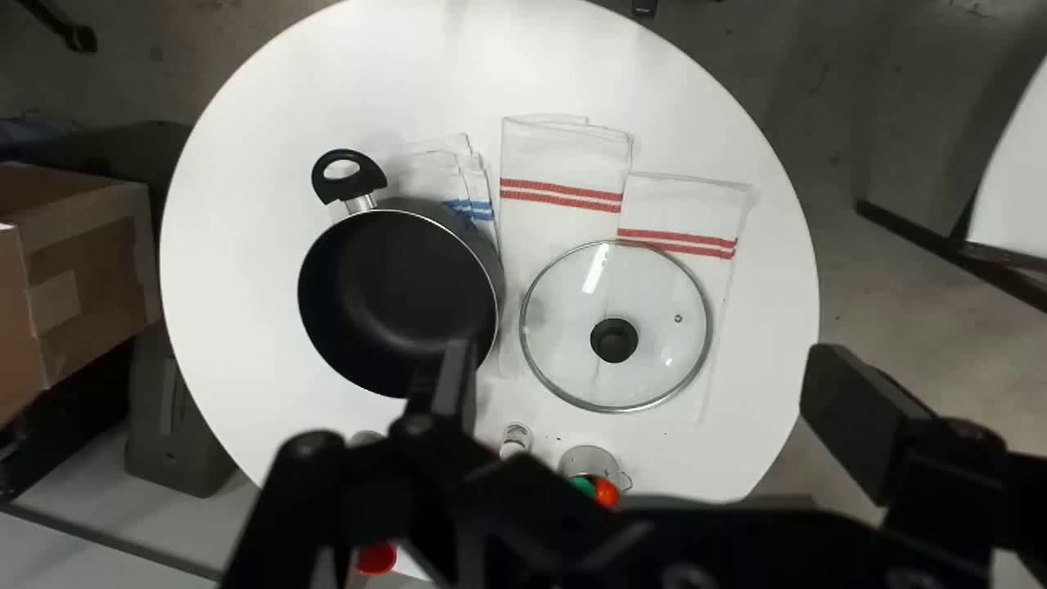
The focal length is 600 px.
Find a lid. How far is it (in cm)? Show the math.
Location: (616, 332)
Opposite edges: (522, 326), (710, 326)
Span in the image = 710 - 522 = 188 px
Real span ≈ 24.6 cm
Distance = focal length × real span / span in the image = 600 × 24.6 / 188 = 78.5 cm
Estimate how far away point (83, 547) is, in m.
1.380
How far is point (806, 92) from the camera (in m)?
1.351
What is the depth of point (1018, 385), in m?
1.539
